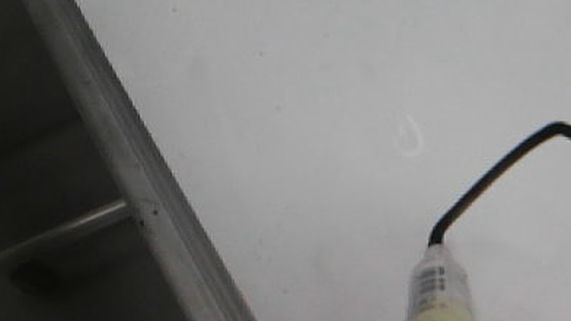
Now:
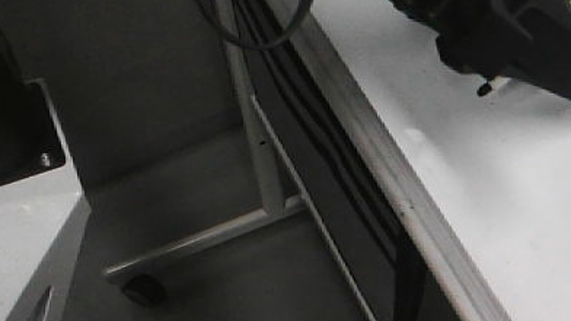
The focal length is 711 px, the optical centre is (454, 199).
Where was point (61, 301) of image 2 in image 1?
out of view
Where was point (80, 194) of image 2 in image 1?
out of view
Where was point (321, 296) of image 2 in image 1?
hidden
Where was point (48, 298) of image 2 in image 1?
out of view
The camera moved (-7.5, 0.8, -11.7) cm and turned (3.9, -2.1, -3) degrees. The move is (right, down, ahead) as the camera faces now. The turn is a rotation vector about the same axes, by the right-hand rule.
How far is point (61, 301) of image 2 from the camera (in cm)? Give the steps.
Same point in image 1: out of view, so can't triangulate
Depth by eye: about 49.1 cm
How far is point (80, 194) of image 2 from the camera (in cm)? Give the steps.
Same point in image 1: out of view, so can't triangulate
Depth by eye: about 46.8 cm
